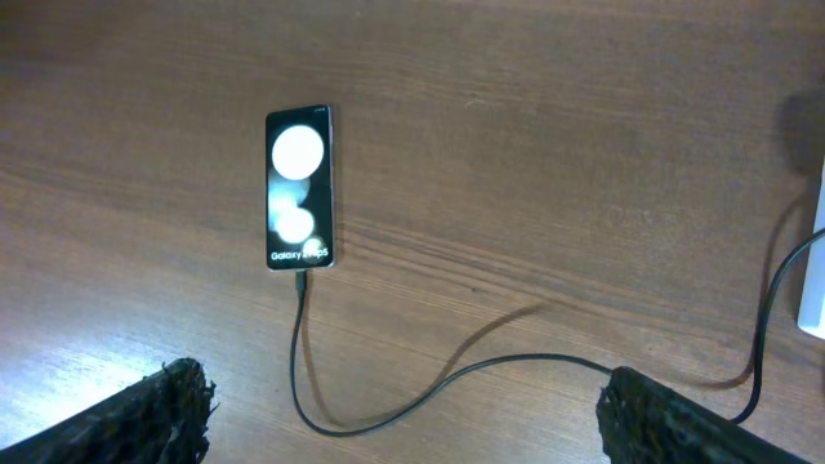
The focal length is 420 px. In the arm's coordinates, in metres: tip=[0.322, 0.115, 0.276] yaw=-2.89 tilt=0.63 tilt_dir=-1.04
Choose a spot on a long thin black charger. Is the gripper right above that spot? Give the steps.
Long thin black charger: pixel (548, 356)
Spot straight below the gripper: (471, 324)
Offset right in the image ≈ 0.064 m
Offset up in the image ≈ -0.026 m
Image right, in the arm's axes = (cos(yaw), sin(yaw)) = (cos(-2.89), sin(-2.89)) = (-0.969, -0.249)
Image up, in the arm's axes = (-sin(yaw), cos(yaw)) = (0.249, -0.969)
Move = offset right × image right + offset up × image up = 0.064 × (-0.969, -0.249) + (-0.026) × (0.249, -0.969) = (-0.068, 0.009) m
Goal = tip + move = (0.322, 0.115) + (-0.068, 0.009) = (0.254, 0.124) m
Distance to move = √((-0.068)² + 0.009²) = 0.069 m
Lined up (within 0.02 m)? 0.069 ≥ 0.02, so no
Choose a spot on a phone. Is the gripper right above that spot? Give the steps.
Phone: pixel (299, 128)
Spot straight below the gripper: (471, 324)
Offset right in the image ≈ -0.169 m
Offset up in the image ≈ 0.192 m
Image right, in the arm's axes = (cos(yaw), sin(yaw)) = (cos(-2.89), sin(-2.89)) = (-0.969, -0.249)
Image up, in the arm's axes = (-sin(yaw), cos(yaw)) = (0.249, -0.969)
Move = offset right × image right + offset up × image up = -0.169 × (-0.969, -0.249) + 0.192 × (0.249, -0.969) = (0.212, -0.144) m
Goal = tip + move = (0.322, 0.115) + (0.212, -0.144) = (0.534, -0.029) m
Distance to move = √(0.212² + (-0.144)²) = 0.256 m
Lined up (within 0.02 m)? 0.256 ≥ 0.02, so no
